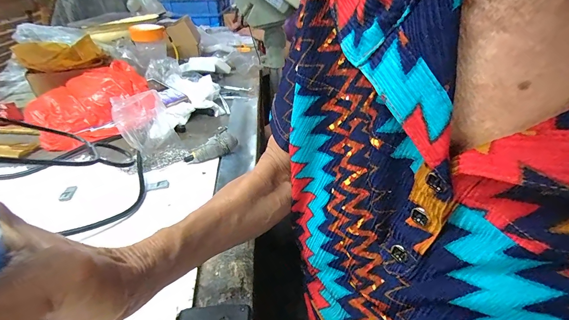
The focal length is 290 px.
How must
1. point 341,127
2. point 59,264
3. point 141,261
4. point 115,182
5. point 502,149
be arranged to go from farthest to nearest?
point 115,182
point 341,127
point 141,261
point 502,149
point 59,264

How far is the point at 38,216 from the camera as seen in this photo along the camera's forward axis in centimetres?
43.1

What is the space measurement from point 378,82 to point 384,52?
0.015m

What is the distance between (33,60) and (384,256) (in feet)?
2.870

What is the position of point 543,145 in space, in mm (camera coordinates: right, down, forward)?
(102, -6, 115)

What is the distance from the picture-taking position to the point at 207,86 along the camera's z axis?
0.620 m

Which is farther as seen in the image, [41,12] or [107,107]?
[41,12]

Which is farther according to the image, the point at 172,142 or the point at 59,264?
the point at 172,142

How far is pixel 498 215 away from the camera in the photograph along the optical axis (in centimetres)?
14.3

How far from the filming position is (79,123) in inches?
21.41

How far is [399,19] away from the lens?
14.4 centimetres

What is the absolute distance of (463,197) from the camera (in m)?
0.154

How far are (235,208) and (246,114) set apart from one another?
382 mm

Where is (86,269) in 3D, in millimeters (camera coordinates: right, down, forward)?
(-73, 41, 109)

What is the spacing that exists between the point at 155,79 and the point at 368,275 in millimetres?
644

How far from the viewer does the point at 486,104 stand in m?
0.140

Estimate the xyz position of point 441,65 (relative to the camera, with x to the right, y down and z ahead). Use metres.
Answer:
(0.073, -0.044, 0.137)

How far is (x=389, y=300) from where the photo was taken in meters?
0.207

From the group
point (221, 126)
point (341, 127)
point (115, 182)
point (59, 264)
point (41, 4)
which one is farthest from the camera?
point (41, 4)

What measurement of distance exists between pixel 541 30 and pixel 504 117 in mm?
37

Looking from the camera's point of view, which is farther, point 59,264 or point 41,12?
point 41,12

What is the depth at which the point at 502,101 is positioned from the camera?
134 millimetres
